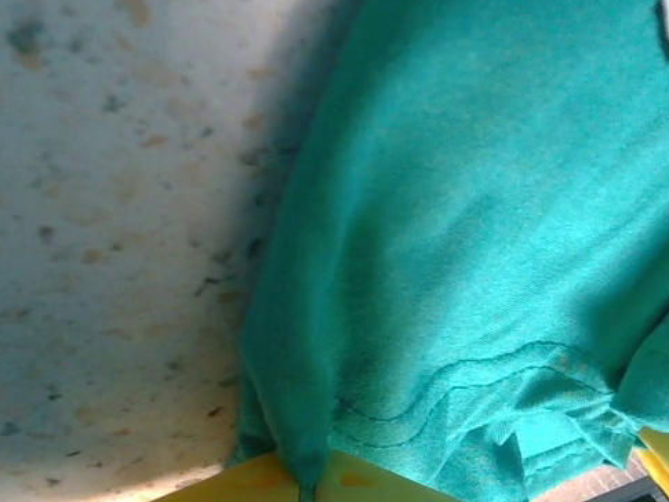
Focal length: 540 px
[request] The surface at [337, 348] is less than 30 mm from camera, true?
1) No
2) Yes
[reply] 1
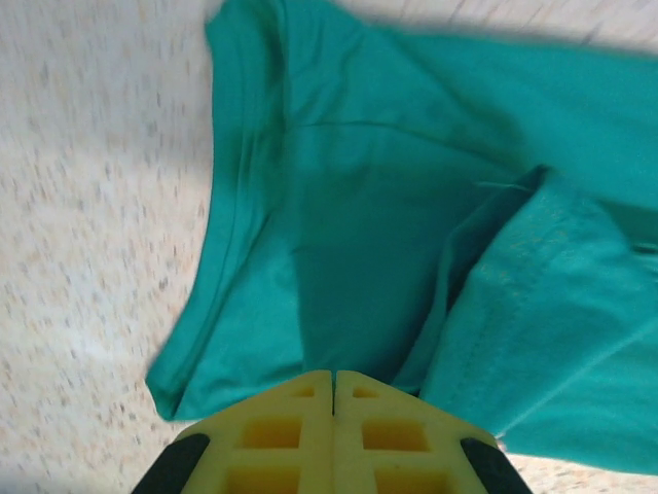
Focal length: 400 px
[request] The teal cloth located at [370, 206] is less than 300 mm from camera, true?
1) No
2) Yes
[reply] 2
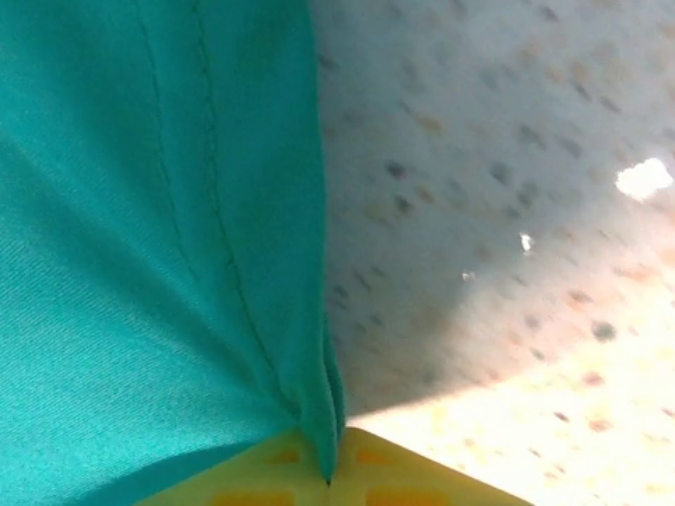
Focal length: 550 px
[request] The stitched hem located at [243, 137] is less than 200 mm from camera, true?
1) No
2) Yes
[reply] 2
